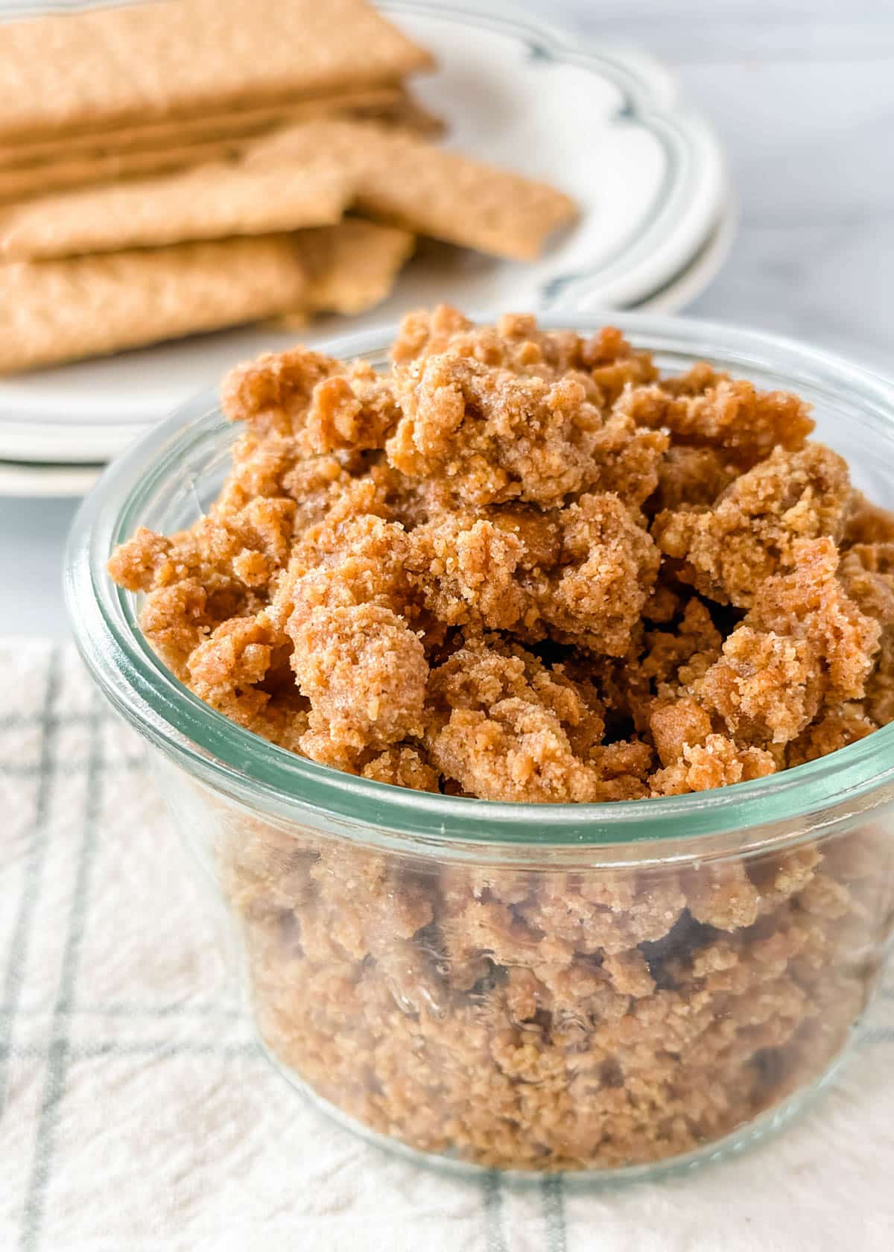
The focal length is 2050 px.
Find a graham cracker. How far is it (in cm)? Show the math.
Location: (427, 185)
Opposite edges: (252, 140), (570, 220)
Span in pixels = √((570 − 252)² + (220 − 140)²) = 328 px
Actual span ≈ 5.9 cm
Distance from the camera = focal length × actual span ÷ span in pixels = 2050 × 5.9 ÷ 328 = 36.9 cm
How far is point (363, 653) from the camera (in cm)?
22.1
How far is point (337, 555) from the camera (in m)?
0.229
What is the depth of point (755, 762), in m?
0.222
